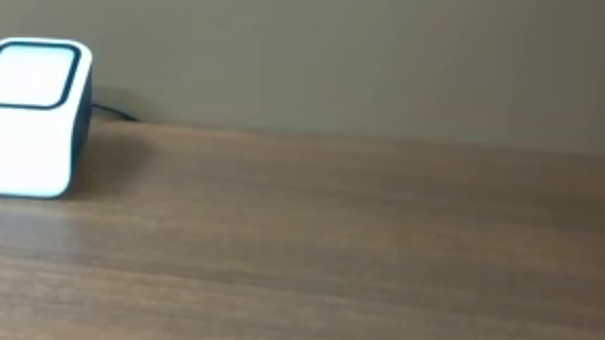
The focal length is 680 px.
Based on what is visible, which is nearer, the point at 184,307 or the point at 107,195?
the point at 184,307

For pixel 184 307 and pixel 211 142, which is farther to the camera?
pixel 211 142

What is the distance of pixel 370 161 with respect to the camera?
1.983ft

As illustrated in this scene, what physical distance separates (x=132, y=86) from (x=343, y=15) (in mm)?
198

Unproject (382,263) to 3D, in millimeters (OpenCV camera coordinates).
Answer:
(51, 62, 469)

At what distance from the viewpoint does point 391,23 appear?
0.593 m

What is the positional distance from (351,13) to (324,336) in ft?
0.979

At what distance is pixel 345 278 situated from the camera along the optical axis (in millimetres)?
449

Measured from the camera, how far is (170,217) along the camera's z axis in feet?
1.591

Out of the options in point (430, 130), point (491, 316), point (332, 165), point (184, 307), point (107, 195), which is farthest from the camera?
point (430, 130)

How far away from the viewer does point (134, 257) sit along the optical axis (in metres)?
0.435

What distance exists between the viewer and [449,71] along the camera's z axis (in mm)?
616

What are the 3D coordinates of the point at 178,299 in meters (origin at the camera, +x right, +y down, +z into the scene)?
(-0.075, 0.078, 0.405)

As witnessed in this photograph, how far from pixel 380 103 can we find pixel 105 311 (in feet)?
1.099

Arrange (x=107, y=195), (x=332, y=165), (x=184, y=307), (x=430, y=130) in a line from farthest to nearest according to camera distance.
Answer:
(x=430, y=130), (x=332, y=165), (x=107, y=195), (x=184, y=307)

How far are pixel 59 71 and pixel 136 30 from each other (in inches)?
3.89

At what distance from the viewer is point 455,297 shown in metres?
0.447

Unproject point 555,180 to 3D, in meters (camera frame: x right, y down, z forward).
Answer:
(0.208, 0.008, 0.611)

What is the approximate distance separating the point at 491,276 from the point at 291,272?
0.132m

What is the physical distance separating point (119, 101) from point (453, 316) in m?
0.351

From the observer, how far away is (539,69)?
620 millimetres

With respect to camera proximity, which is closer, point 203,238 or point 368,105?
point 203,238

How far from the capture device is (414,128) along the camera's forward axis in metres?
0.640
